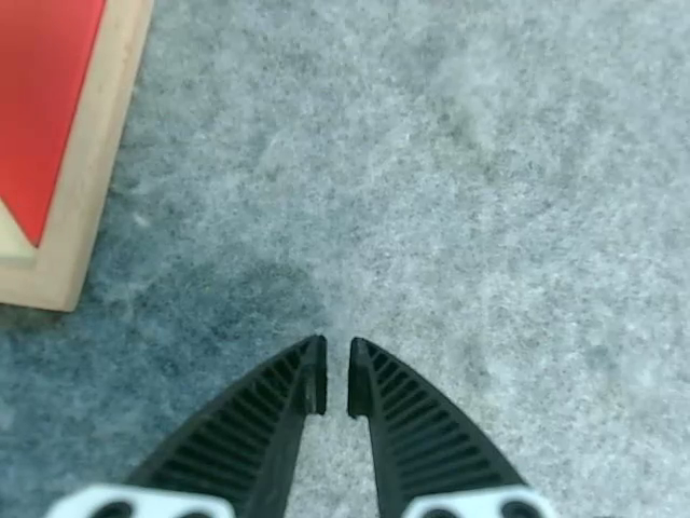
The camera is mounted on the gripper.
**How far away from the viewer does the point at column 437, row 169 sit?
A) 15.1 cm B) 32.2 cm C) 69.0 cm**
A

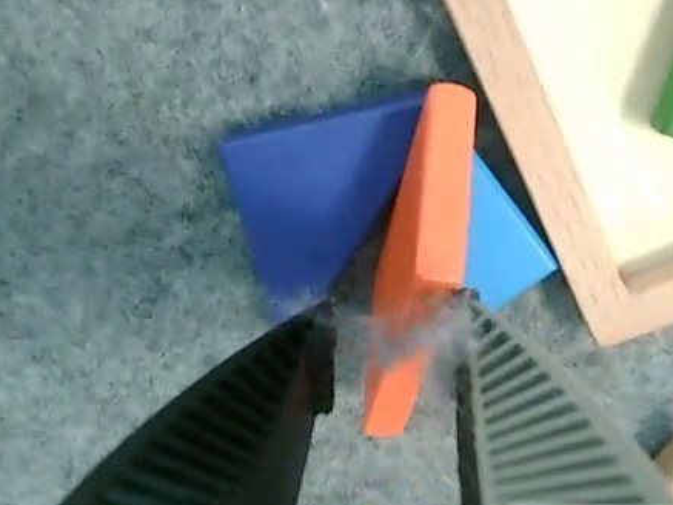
**How far away from the viewer does the point at column 669, row 416 sit?
A) 55.7 cm B) 29.5 cm C) 15.6 cm D) 105.2 cm**
C

